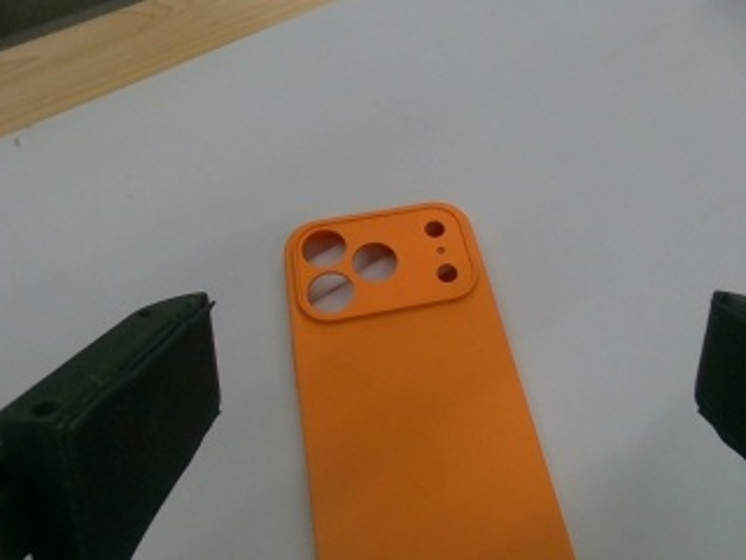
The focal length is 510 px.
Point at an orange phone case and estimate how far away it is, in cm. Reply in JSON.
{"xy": [432, 488], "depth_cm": 15.9}
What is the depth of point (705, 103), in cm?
25.4
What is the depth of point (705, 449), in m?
0.17
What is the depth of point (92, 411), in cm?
6.0
